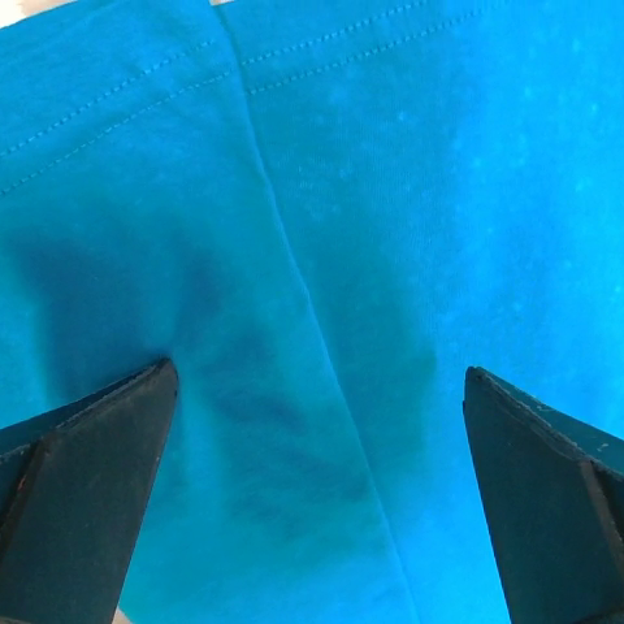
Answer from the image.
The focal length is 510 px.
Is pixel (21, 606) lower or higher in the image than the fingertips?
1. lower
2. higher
1.
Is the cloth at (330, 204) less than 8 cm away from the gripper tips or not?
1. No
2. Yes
2.
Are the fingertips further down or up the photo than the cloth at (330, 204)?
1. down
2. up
1.
